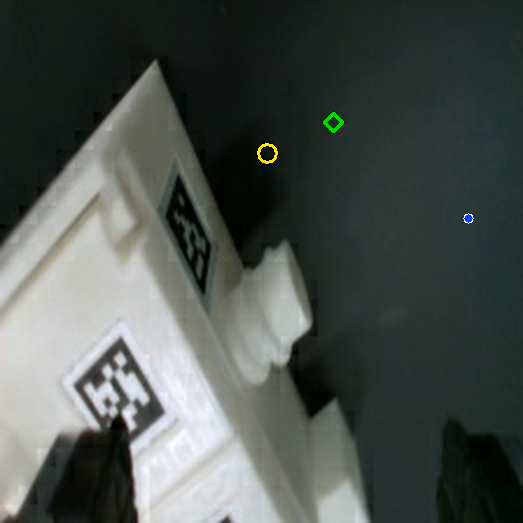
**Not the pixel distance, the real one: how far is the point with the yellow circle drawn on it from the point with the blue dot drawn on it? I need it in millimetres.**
It's about 89 millimetres.

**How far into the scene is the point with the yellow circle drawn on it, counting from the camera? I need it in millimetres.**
I'd say 151 millimetres.

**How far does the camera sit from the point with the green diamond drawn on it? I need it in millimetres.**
Estimated at 148 millimetres.

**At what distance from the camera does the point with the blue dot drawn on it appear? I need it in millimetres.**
Roughly 161 millimetres from the viewpoint.

